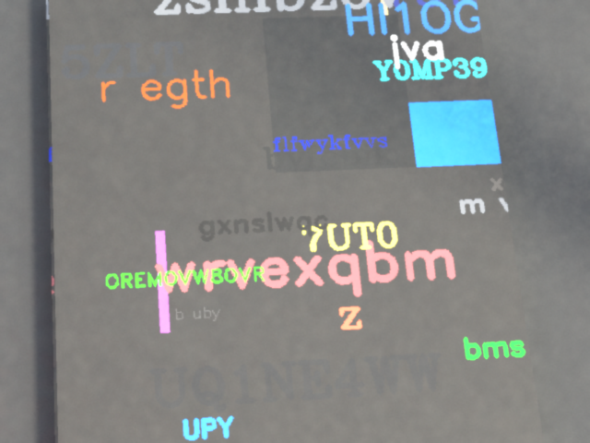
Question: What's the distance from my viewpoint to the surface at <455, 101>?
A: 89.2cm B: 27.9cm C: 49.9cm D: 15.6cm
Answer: C

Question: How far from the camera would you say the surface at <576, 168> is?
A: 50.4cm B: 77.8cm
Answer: A

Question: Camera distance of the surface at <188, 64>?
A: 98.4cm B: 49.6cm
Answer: B

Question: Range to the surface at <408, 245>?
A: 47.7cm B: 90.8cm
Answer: A

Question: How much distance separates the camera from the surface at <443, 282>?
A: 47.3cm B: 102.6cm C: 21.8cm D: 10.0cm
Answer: A

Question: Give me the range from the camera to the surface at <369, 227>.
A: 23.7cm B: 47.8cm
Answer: B

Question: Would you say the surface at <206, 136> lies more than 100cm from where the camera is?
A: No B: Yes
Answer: A

